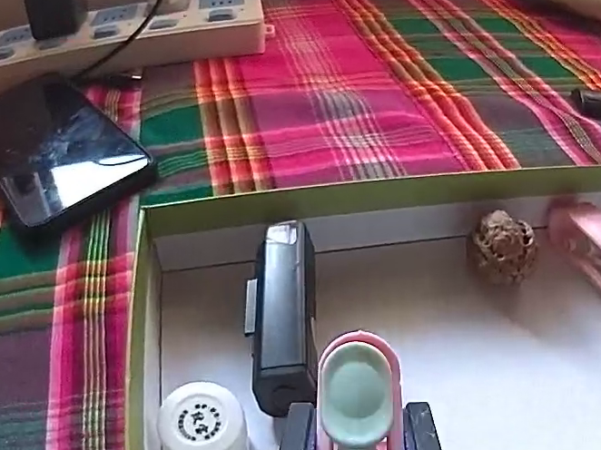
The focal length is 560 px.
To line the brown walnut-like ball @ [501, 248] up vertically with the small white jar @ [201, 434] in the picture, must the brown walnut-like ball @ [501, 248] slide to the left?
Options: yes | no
yes
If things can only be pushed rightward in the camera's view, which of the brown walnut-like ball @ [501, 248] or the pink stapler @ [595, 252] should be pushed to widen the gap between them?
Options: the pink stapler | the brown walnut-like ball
the pink stapler
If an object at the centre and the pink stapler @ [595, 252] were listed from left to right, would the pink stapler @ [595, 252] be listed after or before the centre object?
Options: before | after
after
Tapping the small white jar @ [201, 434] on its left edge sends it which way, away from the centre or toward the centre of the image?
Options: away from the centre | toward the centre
toward the centre
